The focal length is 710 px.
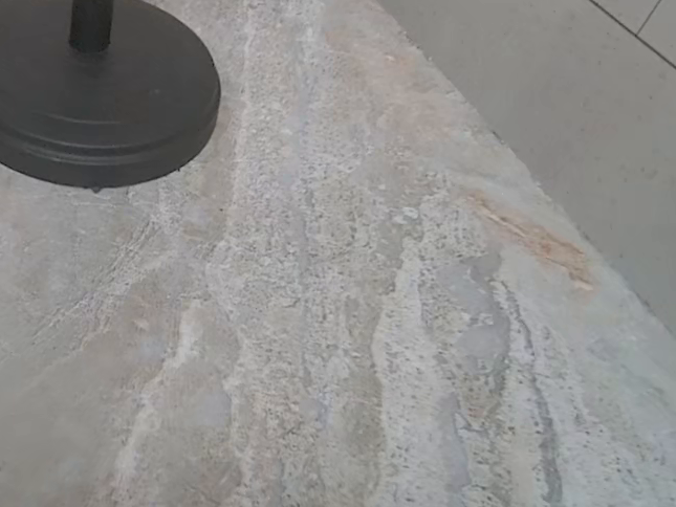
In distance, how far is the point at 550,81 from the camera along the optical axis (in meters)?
0.38

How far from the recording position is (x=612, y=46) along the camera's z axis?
35.2 centimetres

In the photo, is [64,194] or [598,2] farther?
[598,2]

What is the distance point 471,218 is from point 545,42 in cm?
11.6

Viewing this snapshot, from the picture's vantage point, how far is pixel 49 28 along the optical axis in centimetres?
27.7

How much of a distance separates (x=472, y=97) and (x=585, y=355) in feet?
0.59

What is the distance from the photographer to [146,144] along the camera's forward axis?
25.7 centimetres

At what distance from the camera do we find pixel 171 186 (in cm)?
26.7

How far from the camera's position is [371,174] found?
1.018ft

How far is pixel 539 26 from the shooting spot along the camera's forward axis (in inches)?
14.90

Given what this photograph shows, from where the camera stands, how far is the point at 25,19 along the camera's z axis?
0.908ft

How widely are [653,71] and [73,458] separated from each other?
0.28 meters

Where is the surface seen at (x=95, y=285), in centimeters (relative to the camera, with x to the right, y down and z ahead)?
(-8.2, 1.1, 22.6)

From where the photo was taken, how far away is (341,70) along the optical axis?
14.13 inches

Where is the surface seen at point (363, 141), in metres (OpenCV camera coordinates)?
(0.008, -0.046, 0.324)

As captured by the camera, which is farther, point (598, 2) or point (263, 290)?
point (598, 2)

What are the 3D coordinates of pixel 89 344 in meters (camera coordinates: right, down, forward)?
(-0.078, 0.027, 0.211)

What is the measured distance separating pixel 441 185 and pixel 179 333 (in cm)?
14.1

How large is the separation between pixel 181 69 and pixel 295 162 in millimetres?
61

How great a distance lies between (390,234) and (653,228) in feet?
0.42
